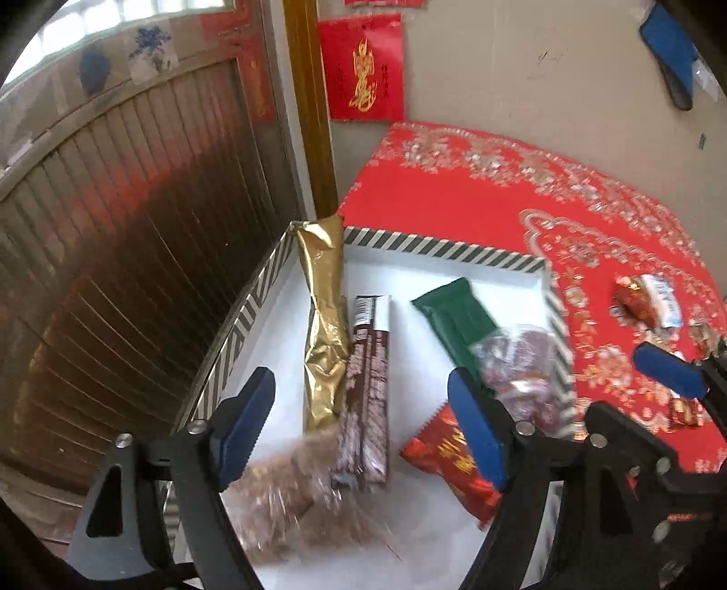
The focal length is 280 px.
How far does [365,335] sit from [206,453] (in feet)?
0.410

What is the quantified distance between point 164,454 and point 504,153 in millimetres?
566

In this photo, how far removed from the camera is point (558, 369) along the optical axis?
0.150 meters

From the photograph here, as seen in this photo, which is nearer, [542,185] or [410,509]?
[410,509]

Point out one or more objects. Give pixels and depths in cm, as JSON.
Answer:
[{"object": "green packet", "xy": [459, 317], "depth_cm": 19.3}, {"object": "slatted wooden door", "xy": [136, 226], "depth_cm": 24.1}, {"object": "red packet", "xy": [449, 459], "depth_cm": 12.9}, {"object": "gold packet", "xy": [325, 336], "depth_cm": 16.2}]

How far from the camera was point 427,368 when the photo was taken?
0.601 feet

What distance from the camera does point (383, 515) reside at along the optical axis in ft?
0.414

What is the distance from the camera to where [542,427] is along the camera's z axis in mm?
127

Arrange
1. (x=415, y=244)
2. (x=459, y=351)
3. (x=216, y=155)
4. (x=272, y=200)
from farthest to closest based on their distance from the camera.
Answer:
1. (x=272, y=200)
2. (x=216, y=155)
3. (x=415, y=244)
4. (x=459, y=351)

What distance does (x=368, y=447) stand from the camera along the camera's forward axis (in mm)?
115

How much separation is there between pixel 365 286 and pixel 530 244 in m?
0.192

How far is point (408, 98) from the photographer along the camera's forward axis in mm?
474

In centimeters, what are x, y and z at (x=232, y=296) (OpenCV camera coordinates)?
(-22.9, -0.6, 46.5)

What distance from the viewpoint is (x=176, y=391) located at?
1.138 ft

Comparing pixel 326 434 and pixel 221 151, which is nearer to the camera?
pixel 326 434

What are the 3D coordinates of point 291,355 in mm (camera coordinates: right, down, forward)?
(-50, 40, 194)

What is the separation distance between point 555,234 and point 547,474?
314 mm

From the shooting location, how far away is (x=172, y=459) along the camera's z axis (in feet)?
0.175
